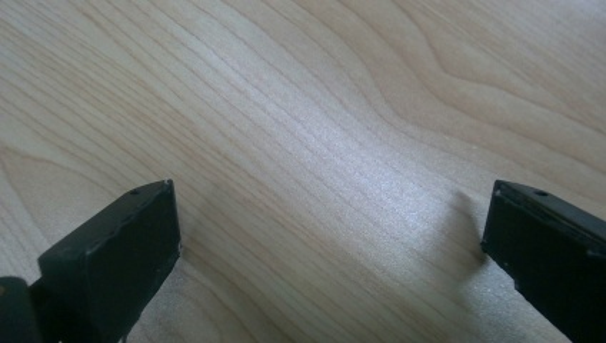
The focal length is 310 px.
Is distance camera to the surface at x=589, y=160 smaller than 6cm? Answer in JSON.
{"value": false}
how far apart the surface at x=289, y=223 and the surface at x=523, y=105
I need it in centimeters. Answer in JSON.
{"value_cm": 9.2}
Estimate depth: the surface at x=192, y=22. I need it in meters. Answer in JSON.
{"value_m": 0.117}
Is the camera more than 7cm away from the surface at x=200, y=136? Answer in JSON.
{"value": true}
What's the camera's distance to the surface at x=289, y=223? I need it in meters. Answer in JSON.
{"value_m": 0.100}
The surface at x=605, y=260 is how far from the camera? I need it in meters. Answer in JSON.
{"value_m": 0.055}
